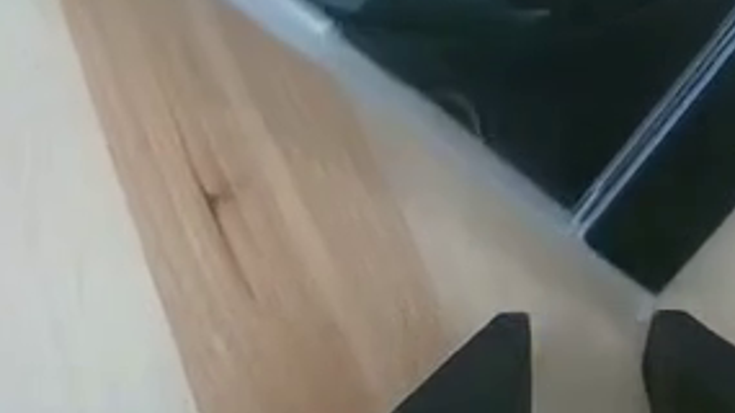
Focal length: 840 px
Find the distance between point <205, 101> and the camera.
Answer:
It's 125 millimetres away.
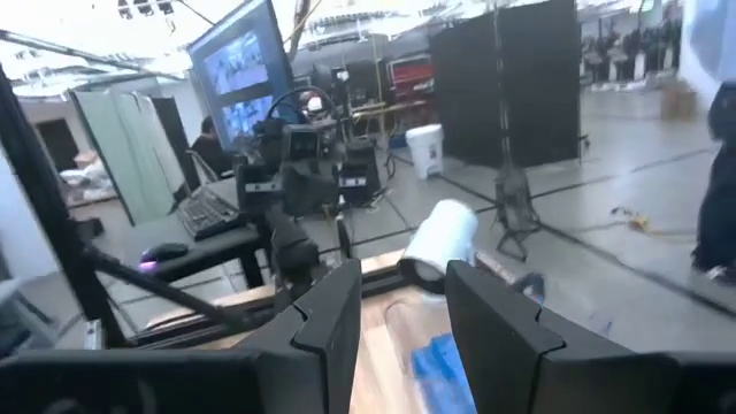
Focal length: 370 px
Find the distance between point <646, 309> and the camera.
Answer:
It's 1867 millimetres away.
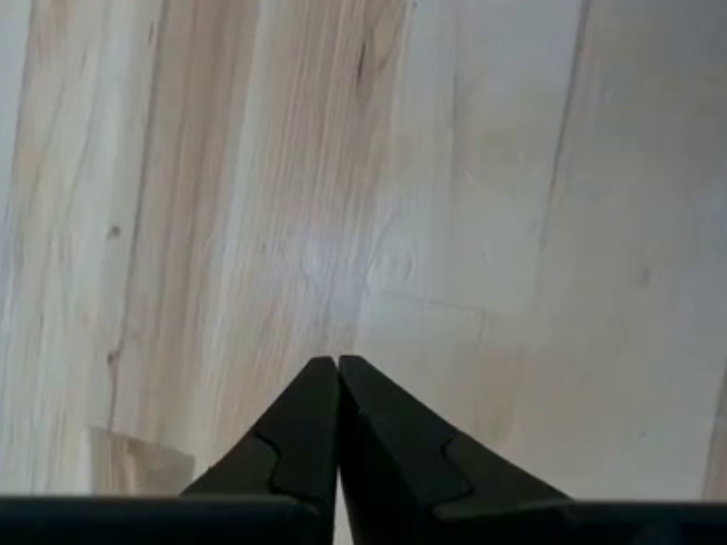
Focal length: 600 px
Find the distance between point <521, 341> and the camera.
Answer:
It's 165 millimetres away.
